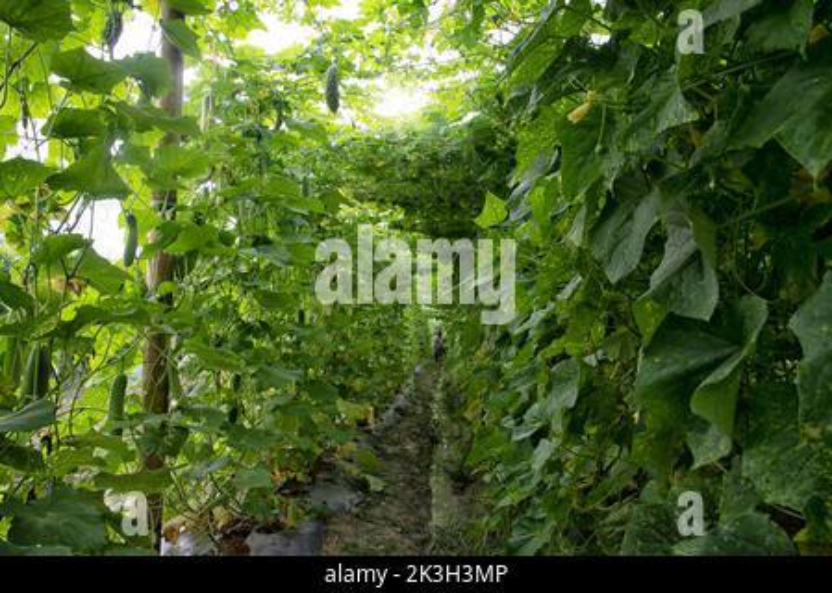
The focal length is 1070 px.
**Question:** What is the real-world size of the hanging cucumber at (117, 401) at its longest?
a: 0.08 metres b: 0.16 metres c: 0.04 metres d: 0.02 metres
**Answer:** b

**Question:** camera to the hanging cucumber at (117, 401) distance pls
a: 3.99 metres b: 2.79 metres c: 1.95 metres d: 1.36 metres
**Answer:** b

